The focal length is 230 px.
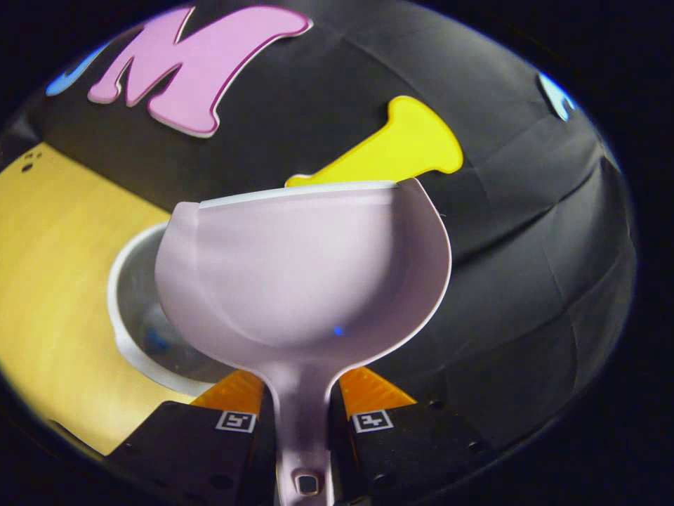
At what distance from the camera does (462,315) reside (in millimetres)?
529

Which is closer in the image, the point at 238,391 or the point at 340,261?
the point at 238,391

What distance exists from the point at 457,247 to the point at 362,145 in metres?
0.321

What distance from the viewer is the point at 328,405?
8.4cm

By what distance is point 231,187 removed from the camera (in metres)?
0.380

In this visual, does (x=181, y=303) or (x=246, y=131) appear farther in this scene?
(x=246, y=131)

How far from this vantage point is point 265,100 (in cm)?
21.8

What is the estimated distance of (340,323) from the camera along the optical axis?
150mm

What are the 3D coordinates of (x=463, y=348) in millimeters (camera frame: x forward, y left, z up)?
(551, -402, -320)

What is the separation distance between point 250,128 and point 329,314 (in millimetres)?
303

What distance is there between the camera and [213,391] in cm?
7.8

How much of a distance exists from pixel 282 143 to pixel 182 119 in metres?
0.184

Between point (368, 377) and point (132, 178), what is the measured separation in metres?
0.646

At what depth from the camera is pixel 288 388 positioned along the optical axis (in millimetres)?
95

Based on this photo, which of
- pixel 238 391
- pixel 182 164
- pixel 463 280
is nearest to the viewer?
pixel 238 391

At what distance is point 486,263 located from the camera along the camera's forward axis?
468 mm

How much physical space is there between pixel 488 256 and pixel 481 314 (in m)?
0.188

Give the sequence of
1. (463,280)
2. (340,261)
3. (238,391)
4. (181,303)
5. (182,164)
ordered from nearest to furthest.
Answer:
(238,391)
(181,303)
(340,261)
(182,164)
(463,280)

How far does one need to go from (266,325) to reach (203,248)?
86 millimetres

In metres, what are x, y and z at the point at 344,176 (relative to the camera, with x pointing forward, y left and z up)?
(0.332, -0.015, 0.135)

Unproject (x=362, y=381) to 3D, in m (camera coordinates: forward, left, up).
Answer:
(0.101, -0.016, -0.077)

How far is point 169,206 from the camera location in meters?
0.452

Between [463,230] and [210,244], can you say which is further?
[463,230]
